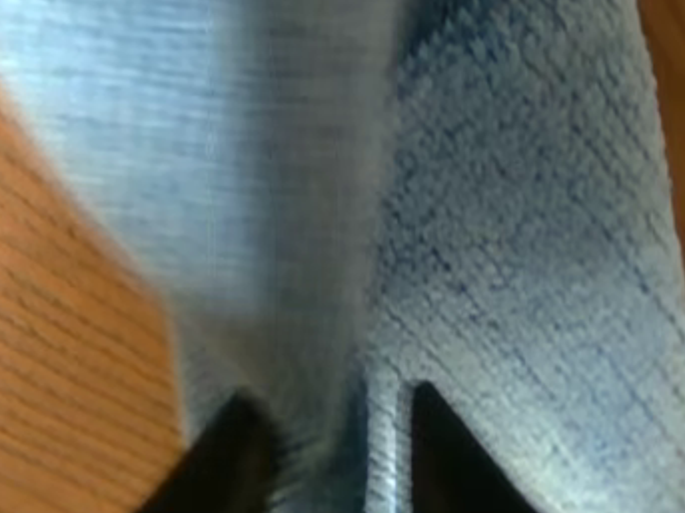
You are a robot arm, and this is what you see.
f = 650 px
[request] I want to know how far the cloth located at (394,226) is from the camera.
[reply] Approx. 0.131 m
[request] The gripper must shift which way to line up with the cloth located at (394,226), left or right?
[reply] Right
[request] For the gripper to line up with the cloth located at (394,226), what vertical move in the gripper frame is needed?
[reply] Up: 0.011 m
